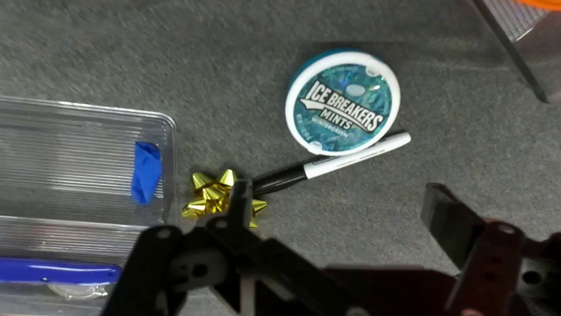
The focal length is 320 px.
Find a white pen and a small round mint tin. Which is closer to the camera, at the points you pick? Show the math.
White pen: pixel (271, 182), depth ~ 27.4 cm
Small round mint tin: pixel (343, 98), depth ~ 21.7 cm
Depths: 21.7 < 27.4
Answer: small round mint tin
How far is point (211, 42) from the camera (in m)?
0.209
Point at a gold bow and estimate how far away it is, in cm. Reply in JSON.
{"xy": [209, 203], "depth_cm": 26.4}
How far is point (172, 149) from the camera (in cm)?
25.6
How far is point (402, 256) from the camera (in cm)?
35.1
